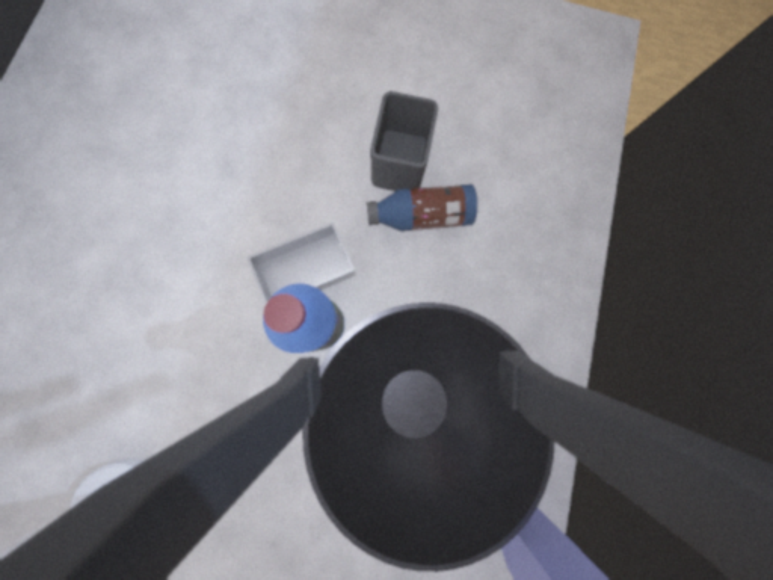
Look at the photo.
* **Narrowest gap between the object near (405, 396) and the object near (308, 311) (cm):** 1 centimeter
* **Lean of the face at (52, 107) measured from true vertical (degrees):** 90 degrees
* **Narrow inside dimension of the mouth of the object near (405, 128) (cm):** 6 centimeters
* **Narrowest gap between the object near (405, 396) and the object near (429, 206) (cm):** 12 centimeters
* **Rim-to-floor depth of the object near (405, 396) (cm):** 11 centimeters
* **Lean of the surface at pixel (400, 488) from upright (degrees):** 39 degrees
